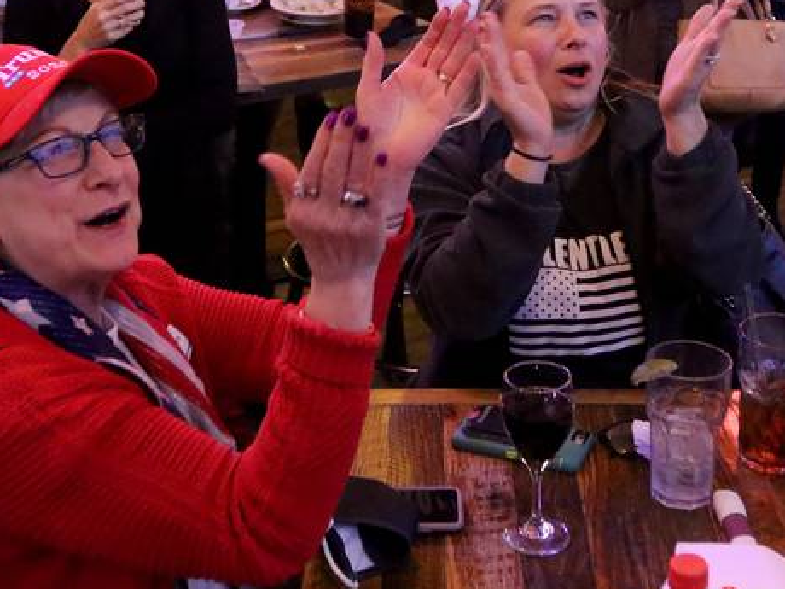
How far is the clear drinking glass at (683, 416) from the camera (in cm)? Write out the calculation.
Edges: (689, 340), (689, 511)
Physical span ~ 21.2 cm
Apparent span = 511 - 340 = 171 px
Focal length ~ 1410 px
Depth = focal length * physical span / apparent span = 1410 * 21.2 / 171 = 174.8 cm
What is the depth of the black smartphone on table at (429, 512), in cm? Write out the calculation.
Edges: (400, 491), (461, 491)
Physical span ~ 7.2 cm
Apparent span = 461 - 400 = 61 px
Depth = focal length * physical span / apparent span = 1410 * 7.2 / 61 = 166.4 cm
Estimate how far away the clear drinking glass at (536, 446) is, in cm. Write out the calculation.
Edges: (536, 360), (536, 557)
Physical span ~ 23.1 cm
Apparent span = 557 - 360 = 197 px
Depth = focal length * physical span / apparent span = 1410 * 23.1 / 197 = 165.3 cm
